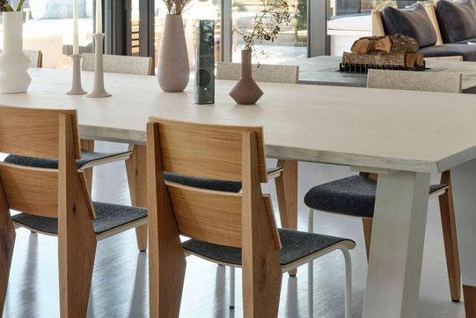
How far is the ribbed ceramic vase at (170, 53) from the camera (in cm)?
423.8
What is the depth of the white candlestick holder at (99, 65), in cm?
413.3
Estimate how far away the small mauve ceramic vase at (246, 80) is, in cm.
387.7
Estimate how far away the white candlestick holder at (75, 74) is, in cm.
421.9
